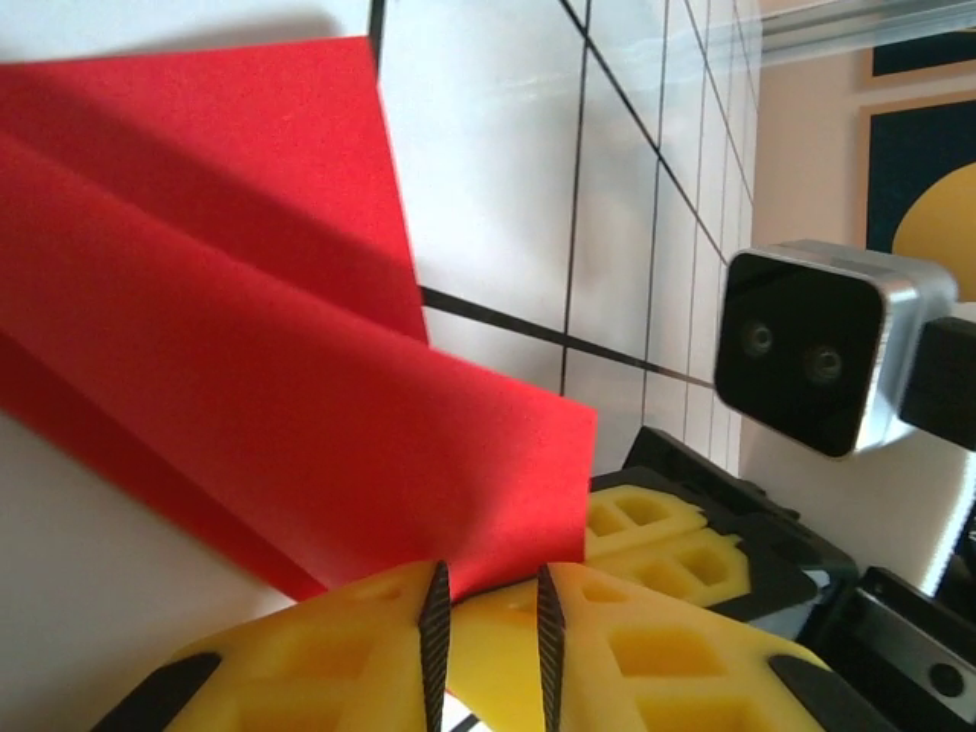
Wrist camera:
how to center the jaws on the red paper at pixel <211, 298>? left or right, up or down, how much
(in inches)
left 1.4 inches; up 1.8 inches

